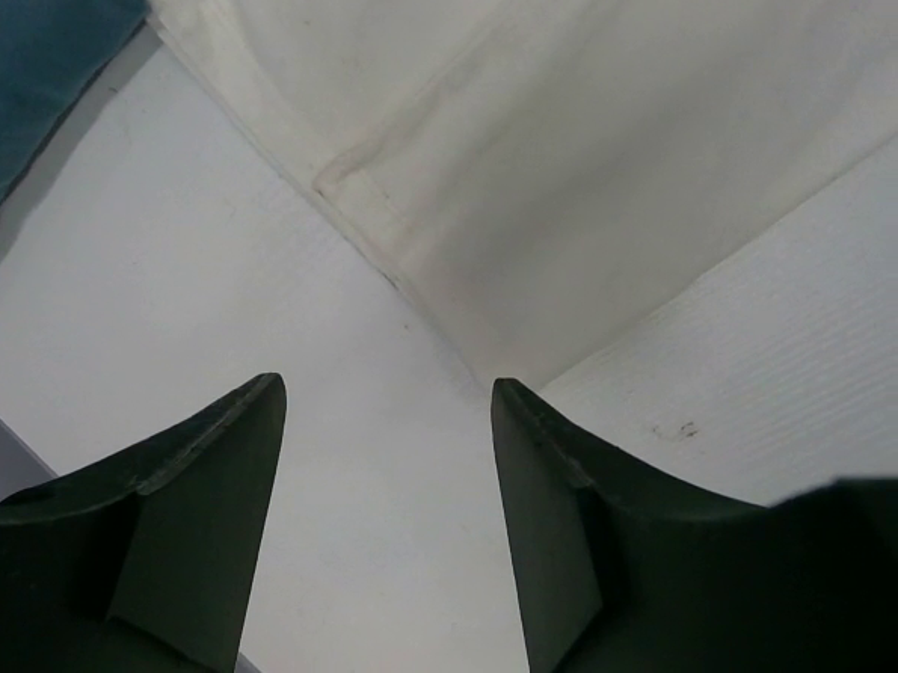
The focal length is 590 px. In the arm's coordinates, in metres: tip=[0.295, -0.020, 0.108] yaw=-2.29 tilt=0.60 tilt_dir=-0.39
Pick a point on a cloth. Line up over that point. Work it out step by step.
Cloth: at (27, 20)
Going straight down, the gripper lands at: (446, 292)
Gap right in the picture ≈ -0.132 m
Gap up in the picture ≈ 0.096 m
Picture right, in the arm's axes = (cos(yaw), sin(yaw)) = (cos(-2.29), sin(-2.29)) = (-0.659, -0.752)
Picture up, in the arm's axes = (-sin(yaw), cos(yaw)) = (0.752, -0.659)
Move = gap right × picture right + gap up × picture up = -0.132 × (-0.659, -0.752) + 0.096 × (0.752, -0.659) = (0.159, 0.036) m
Goal = tip + move = (0.295, -0.020) + (0.159, 0.036) = (0.454, 0.016) m
Distance to move = √(0.159² + 0.036²) = 0.163 m
Lined up already (within 0.02 m)? 0.163 ≥ 0.02, so no
